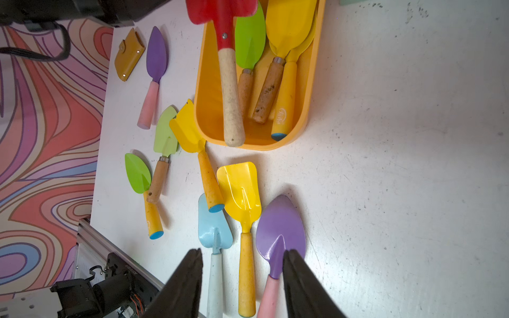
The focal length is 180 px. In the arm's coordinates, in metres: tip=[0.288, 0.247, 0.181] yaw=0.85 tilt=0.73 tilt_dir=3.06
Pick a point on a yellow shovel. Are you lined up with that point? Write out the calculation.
Yellow shovel: at (237, 178)
Where the gripper would land if it went straight down: (306, 210)
Gap right in the image ≈ -0.103 m
Gap up in the image ≈ 0.041 m
Image right, in the arm's axes = (cos(yaw), sin(yaw)) = (cos(0.85), sin(0.85)) = (0.660, 0.751)
Image up, in the arm's axes = (-sin(yaw), cos(yaw)) = (-0.751, 0.660)
Move = gap right × image right + gap up × image up = -0.103 × (0.660, 0.751) + 0.041 × (-0.751, 0.660) = (-0.099, -0.050) m
Goal = tip + move = (0.288, 0.247) + (-0.099, -0.050) = (0.189, 0.197) m
Distance to move = √((-0.099)² + (-0.050)²) = 0.111 m
Lined up (within 0.02 m)? 0.111 ≥ 0.02, so no
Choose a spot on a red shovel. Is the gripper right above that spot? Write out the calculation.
Red shovel: at (220, 11)
Where the gripper would land if it went straight down: (306, 210)
Gap right in the image ≈ -0.051 m
Gap up in the image ≈ 0.188 m
Image right, in the arm's axes = (cos(yaw), sin(yaw)) = (cos(0.85), sin(0.85)) = (0.660, 0.751)
Image up, in the arm's axes = (-sin(yaw), cos(yaw)) = (-0.751, 0.660)
Move = gap right × image right + gap up × image up = -0.051 × (0.660, 0.751) + 0.188 × (-0.751, 0.660) = (-0.175, 0.086) m
Goal = tip + move = (0.288, 0.247) + (-0.175, 0.086) = (0.113, 0.333) m
Distance to move = √((-0.175)² + 0.086²) = 0.195 m
Lined up (within 0.02 m)? 0.195 ≥ 0.02, so no
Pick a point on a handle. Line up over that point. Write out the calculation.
Handle: at (232, 116)
Where the gripper would land if it went straight down: (306, 210)
Gap right in the image ≈ -0.049 m
Gap up in the image ≈ 0.098 m
Image right, in the arm's axes = (cos(yaw), sin(yaw)) = (cos(0.85), sin(0.85)) = (0.660, 0.751)
Image up, in the arm's axes = (-sin(yaw), cos(yaw)) = (-0.751, 0.660)
Move = gap right × image right + gap up × image up = -0.049 × (0.660, 0.751) + 0.098 × (-0.751, 0.660) = (-0.106, 0.028) m
Goal = tip + move = (0.288, 0.247) + (-0.106, 0.028) = (0.182, 0.275) m
Distance to move = √((-0.106)² + 0.028²) = 0.110 m
Lined up before moving (within 0.02 m)? 0.110 ≥ 0.02, so no
